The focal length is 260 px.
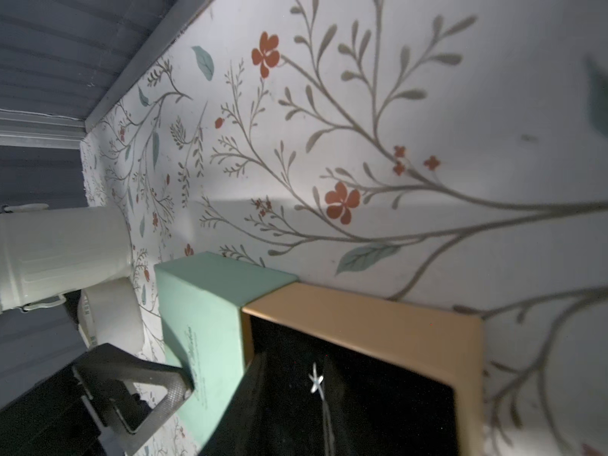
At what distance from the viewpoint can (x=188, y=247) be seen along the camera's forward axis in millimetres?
200

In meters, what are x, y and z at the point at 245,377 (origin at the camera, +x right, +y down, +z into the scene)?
(-0.019, 0.044, 0.081)

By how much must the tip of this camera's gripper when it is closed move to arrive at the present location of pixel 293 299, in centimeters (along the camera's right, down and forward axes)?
(-0.2, -2.3, 0.6)

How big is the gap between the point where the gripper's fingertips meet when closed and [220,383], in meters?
0.044

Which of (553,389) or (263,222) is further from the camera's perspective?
(263,222)

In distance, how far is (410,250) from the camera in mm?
87

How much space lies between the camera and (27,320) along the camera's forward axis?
0.454 metres

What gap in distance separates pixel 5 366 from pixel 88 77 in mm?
496

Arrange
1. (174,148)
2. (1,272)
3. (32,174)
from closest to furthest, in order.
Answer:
(174,148) < (1,272) < (32,174)

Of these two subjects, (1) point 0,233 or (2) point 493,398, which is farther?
(1) point 0,233

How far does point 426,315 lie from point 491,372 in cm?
2.2

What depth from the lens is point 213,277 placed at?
12.9cm

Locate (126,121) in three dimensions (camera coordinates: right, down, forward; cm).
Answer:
(-18.2, -10.2, 25.5)

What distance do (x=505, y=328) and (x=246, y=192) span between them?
12.0cm

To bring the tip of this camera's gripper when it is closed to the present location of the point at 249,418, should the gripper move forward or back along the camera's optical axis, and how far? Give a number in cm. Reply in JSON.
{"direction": "back", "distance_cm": 3.0}

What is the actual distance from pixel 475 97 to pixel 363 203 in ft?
0.140

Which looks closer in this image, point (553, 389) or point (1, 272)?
point (553, 389)

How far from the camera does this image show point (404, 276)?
8.9 cm

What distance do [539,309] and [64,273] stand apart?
0.366 m

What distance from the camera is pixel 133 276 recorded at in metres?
0.312

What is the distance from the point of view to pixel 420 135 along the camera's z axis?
0.080 meters

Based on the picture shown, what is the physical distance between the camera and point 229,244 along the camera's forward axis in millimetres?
160

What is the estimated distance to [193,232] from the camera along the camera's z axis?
190 mm

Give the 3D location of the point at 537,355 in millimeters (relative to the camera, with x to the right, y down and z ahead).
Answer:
(61, 31, 69)

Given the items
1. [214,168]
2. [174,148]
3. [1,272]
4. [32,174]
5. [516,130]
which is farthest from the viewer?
[32,174]

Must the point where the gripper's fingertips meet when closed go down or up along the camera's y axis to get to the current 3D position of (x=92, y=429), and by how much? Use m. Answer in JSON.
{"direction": "down", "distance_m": 0.066}

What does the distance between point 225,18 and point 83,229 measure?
26.6 centimetres
